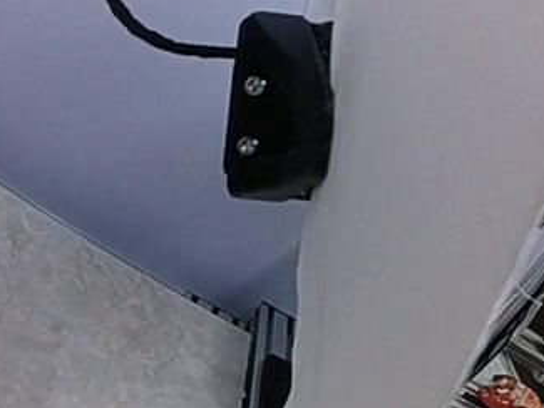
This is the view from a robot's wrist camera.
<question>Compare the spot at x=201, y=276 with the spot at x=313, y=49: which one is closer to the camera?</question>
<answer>The spot at x=313, y=49 is closest.</answer>
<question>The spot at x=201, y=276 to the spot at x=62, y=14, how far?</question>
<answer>About 37.8cm, straight-line.</answer>
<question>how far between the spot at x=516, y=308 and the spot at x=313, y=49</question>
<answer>It's about 67.2cm.</answer>
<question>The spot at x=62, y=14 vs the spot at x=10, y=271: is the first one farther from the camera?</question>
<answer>Yes.</answer>
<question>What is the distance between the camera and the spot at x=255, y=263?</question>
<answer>I'd estimate 76.1cm.</answer>
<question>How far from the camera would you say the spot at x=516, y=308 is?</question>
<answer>Maybe 75.1cm.</answer>
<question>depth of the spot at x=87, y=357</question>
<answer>That's 51.4cm.</answer>
